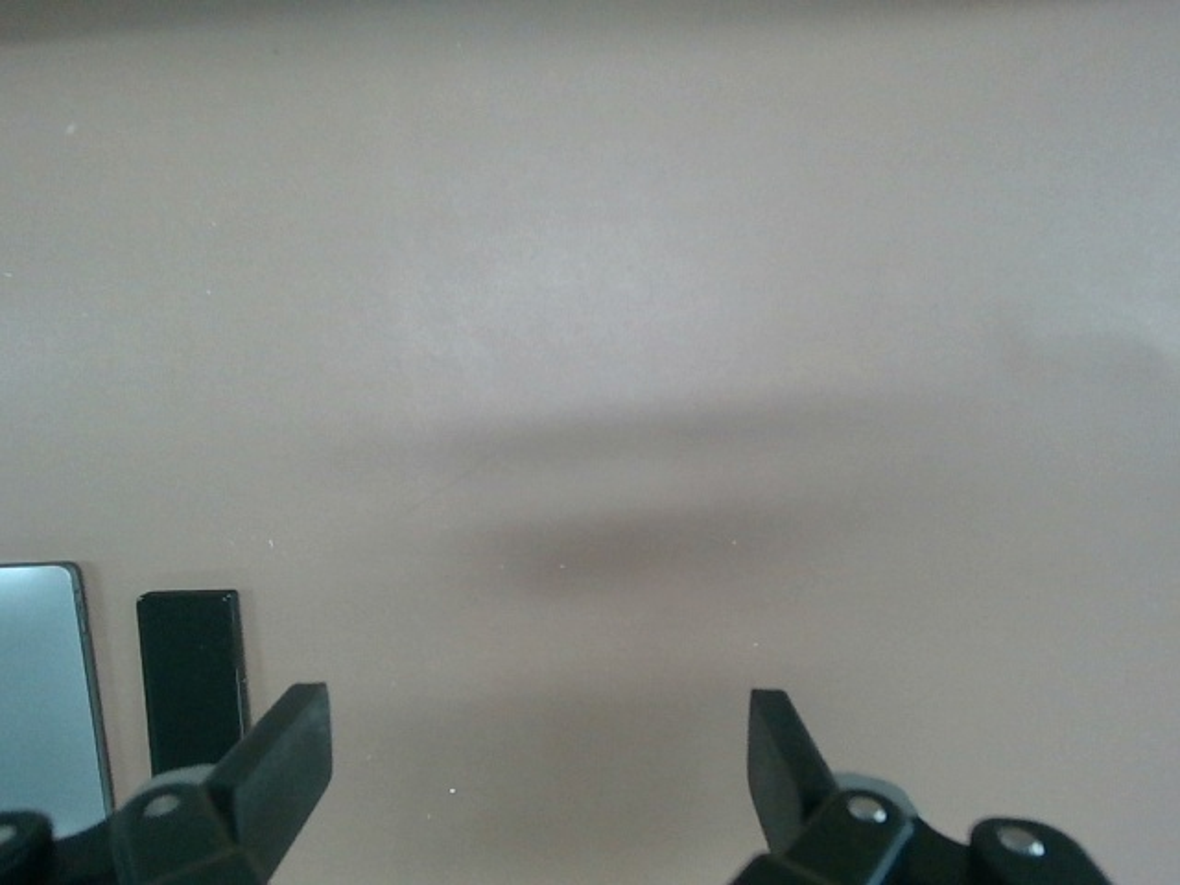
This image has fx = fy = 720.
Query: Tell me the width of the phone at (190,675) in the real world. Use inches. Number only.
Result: 3.0
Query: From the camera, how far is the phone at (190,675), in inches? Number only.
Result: 20.7
